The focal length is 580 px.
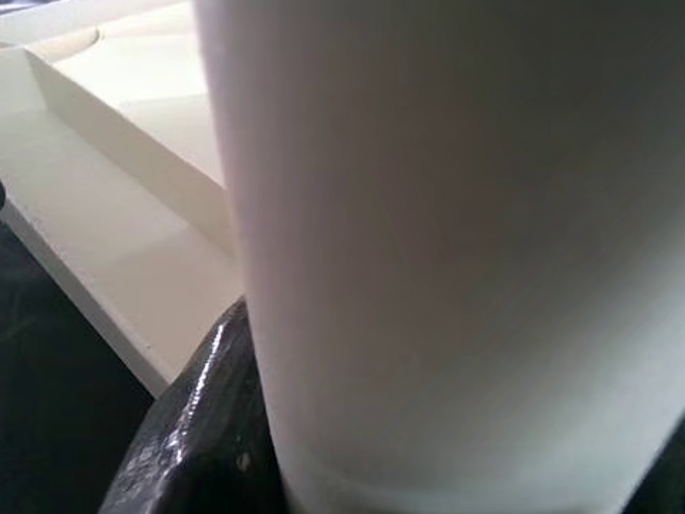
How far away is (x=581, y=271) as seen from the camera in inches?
1.94

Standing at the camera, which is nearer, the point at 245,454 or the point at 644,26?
the point at 644,26

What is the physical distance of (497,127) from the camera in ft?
0.143

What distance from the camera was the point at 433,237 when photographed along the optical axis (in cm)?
4.8

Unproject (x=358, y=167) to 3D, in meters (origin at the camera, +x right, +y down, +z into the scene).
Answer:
(0.001, -0.007, 0.047)

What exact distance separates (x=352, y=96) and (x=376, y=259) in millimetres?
14

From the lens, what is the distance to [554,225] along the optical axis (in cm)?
4.7

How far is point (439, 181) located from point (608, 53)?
0.051ft

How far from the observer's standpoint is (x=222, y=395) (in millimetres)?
64

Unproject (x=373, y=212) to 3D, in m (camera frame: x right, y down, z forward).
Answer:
(0.003, -0.004, 0.049)

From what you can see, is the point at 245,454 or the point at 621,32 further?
the point at 245,454

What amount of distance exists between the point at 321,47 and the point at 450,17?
1.0 cm

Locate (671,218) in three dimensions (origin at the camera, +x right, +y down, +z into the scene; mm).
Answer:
(28, -3, 47)

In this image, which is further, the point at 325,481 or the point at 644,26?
the point at 325,481

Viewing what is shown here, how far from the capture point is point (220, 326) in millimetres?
74

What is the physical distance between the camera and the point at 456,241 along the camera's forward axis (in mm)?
48

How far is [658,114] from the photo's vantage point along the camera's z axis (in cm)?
4.2

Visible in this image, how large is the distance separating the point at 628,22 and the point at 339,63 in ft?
0.069

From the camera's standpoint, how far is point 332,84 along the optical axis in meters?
0.045
